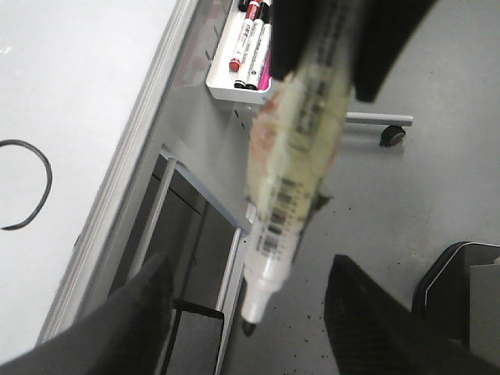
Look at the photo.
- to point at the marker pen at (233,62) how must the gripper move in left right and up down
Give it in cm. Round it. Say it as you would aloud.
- two centimetres left and three centimetres up
